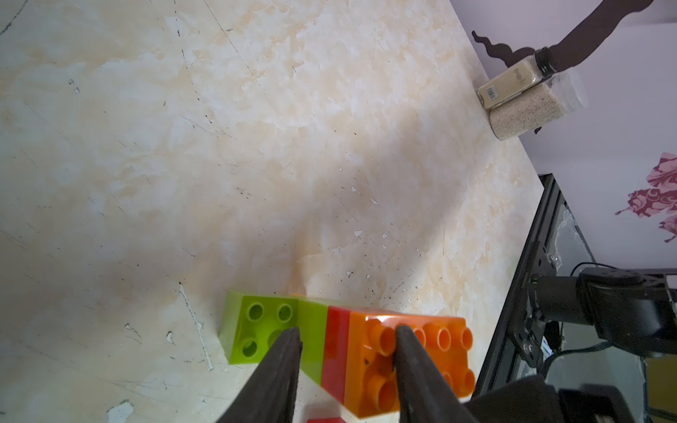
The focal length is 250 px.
Q: Estimate the distance from the camera to the surface at x=504, y=318. Give it in inches.
A: Around 13.9 inches
Q: What distance is the surface at x=295, y=223 from the camera at in inches?
A: Around 8.6 inches
Q: What distance separates the surface at x=250, y=16 from the surface at x=295, y=223 in inches?
A: Around 7.5 inches
Q: The surface at x=224, y=403 or the surface at x=250, y=16, which one's closer?
A: The surface at x=224, y=403
Q: For the surface at x=544, y=197 and the surface at x=222, y=259, which is farther from the camera?
A: The surface at x=544, y=197
